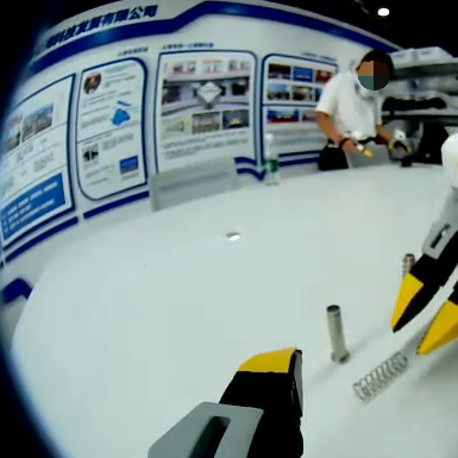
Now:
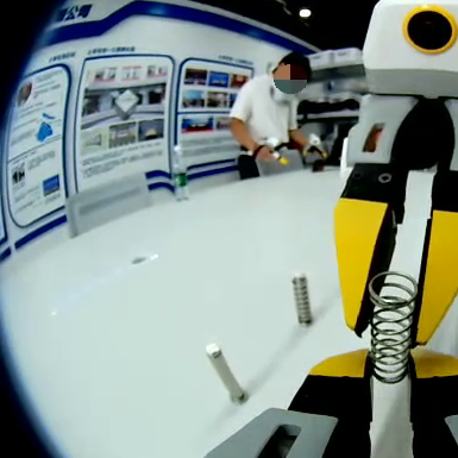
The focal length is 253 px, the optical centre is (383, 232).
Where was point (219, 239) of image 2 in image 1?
[316, 222]
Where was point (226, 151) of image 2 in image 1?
[313, 143]
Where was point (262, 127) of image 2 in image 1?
[348, 122]
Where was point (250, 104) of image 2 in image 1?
[335, 99]
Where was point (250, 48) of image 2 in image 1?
[331, 45]
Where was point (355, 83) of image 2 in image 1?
[439, 82]
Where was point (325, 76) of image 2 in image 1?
[409, 74]
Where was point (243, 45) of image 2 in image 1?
[324, 43]
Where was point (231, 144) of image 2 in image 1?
[317, 136]
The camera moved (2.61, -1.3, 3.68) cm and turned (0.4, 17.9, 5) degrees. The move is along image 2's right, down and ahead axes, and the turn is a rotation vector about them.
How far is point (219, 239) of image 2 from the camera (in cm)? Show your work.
In image 1: (316, 222)
Lens distortion: too large to triangulate
Depth ≈ 44.4 cm
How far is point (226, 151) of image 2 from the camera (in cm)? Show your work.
In image 1: (313, 143)
Lens distortion: too large to triangulate
Depth ≈ 215.7 cm
